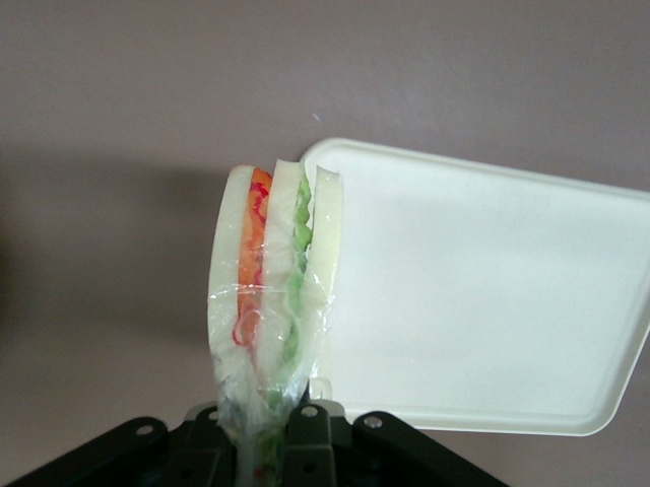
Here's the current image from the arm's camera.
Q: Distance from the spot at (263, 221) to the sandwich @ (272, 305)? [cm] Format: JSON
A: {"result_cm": 3.6}
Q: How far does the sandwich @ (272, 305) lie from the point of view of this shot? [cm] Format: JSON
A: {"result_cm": 13.1}
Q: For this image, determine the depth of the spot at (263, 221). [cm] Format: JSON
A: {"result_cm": 15.1}
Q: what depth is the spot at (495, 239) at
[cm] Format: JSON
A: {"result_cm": 36.7}
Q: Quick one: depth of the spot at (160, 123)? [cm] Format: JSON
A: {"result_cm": 30.5}
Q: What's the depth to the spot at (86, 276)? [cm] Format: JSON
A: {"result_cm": 32.7}
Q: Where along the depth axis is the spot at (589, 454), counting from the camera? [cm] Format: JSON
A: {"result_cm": 44.9}
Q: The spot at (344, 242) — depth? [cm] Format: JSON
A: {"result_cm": 34.7}
